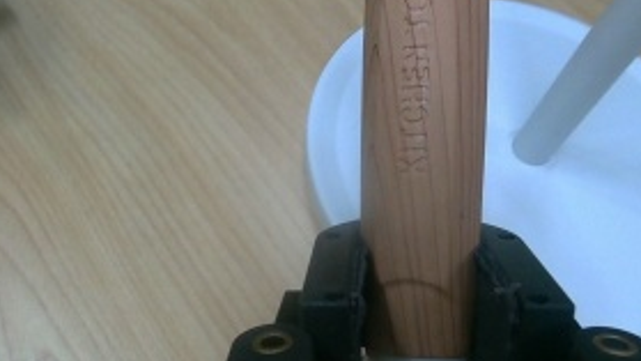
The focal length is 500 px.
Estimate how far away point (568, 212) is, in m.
0.220
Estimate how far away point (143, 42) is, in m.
0.242
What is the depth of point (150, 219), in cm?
20.0
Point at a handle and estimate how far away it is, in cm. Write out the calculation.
Position in the image: (423, 90)
Edges: (361, 171), (480, 174)
Apparent span = sqrt((480 - 361)**2 + (174 - 171)**2) = 119 px
Actual span ~ 2.3 cm
Depth = focal length * actual span / apparent span = 500 * 2.3 / 119 = 9.7 cm
